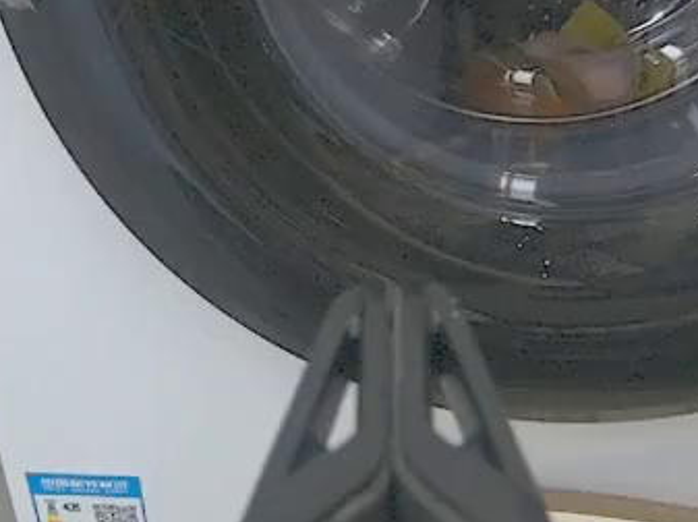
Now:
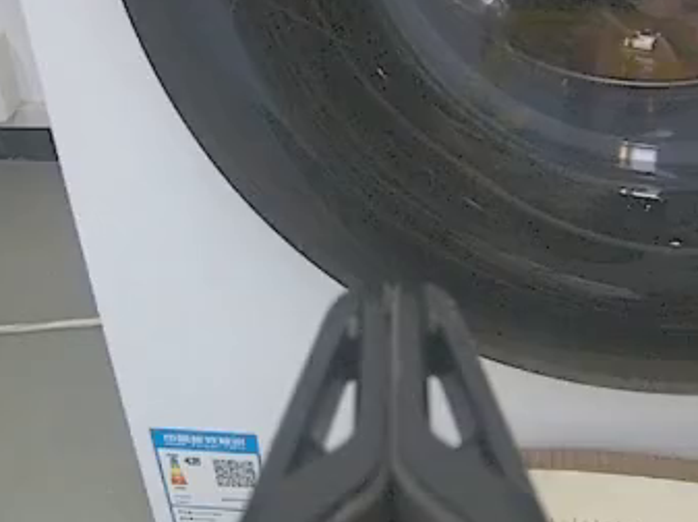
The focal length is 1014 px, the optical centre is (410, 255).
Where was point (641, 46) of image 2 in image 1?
[520, 81]
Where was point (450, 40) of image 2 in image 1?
[337, 70]
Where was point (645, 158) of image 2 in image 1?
[524, 188]
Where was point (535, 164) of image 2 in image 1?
[422, 194]
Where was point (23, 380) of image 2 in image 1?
out of view
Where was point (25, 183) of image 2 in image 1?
out of view
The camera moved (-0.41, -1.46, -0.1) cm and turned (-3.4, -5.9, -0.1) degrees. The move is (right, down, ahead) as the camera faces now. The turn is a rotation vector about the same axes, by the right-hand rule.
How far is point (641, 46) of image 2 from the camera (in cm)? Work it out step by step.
In image 1: (520, 81)
Lens distortion: small
With the camera's turn undone = (520, 81) rotated by (3.4, 5.9, 0.1) degrees = (630, 15)
Parallax in y = 15 − 46 = -31 px
Pixels from centre = 15 − 255 = -240 px
Depth = (focal length × move down − pixels from centre × move ahead) / parallax = (1014 × (-1.46) − (-240) × (-0.1)) / (-31) = (-1480.44 − 24) / (-31) = -1504.44 / (-31) = 48.5 cm
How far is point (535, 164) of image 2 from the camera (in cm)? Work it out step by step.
In image 1: (422, 194)
Lens distortion: small
With the camera's turn undone = (422, 194) rotated by (3.4, 5.9, 0.1) degrees = (527, 133)
Parallax in y = 133 − 164 = -31 px
Pixels from centre = 133 − 255 = -122 px
Depth = (focal length × move down − pixels from centre × move ahead) / parallax = (1014 × (-1.46) − (-122) × (-0.1)) / (-31) = (-1480.44 − 12.2) / (-31) = -1492.64 / (-31) = 48.1 cm
